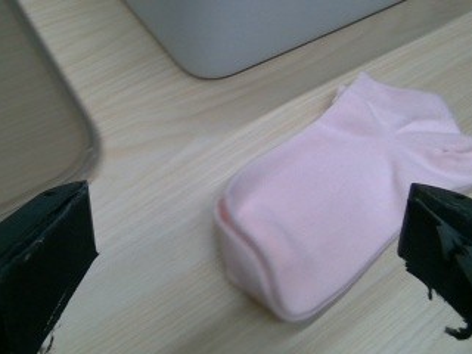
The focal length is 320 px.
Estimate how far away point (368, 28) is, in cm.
27.3
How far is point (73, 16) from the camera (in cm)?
27.1
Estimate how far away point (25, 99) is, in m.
0.22
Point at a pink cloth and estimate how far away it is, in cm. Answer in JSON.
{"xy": [309, 211], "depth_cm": 18.4}
